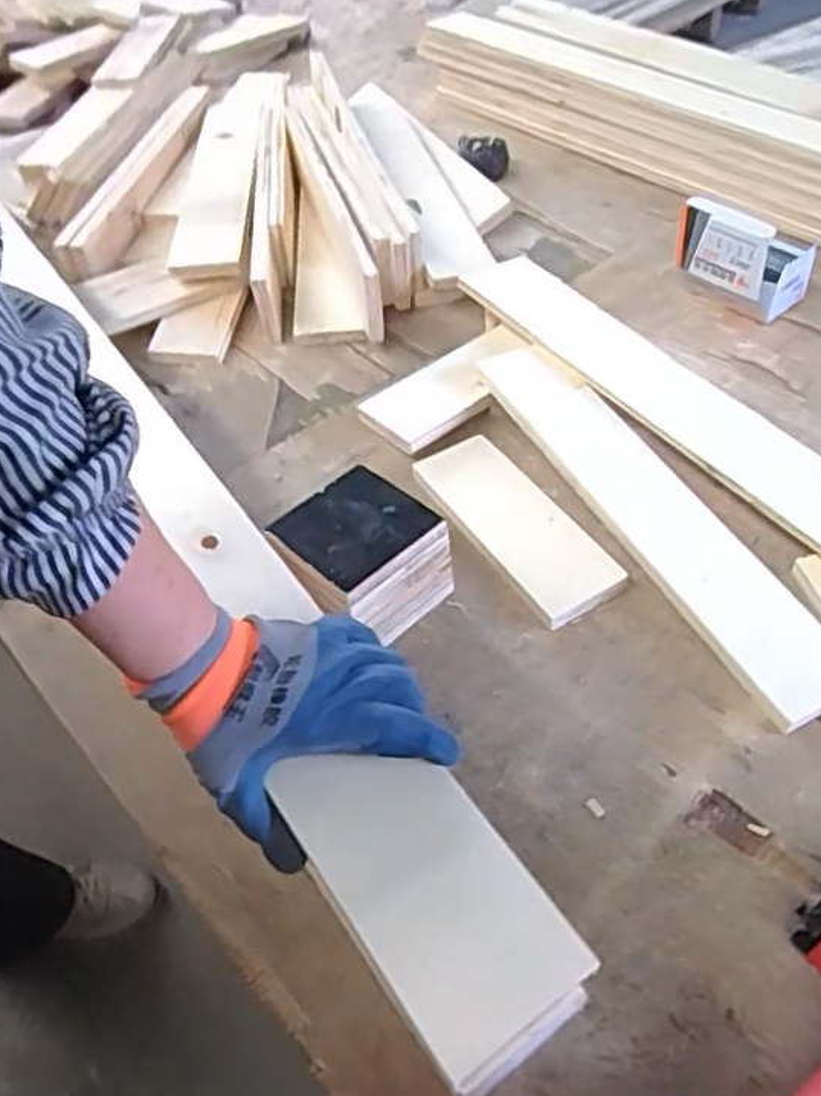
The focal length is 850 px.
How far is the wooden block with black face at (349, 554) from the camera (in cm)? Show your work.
Opposite edges: (312, 494), (440, 605)
Physical size ~ 12.0 cm
Size in pixels = sqrt((440 - 312)**2 + (605 - 494)**2) = 169 px
Depth = focal length * physical size / size in pixels = 850 * 12.0 / 169 = 60.4 cm
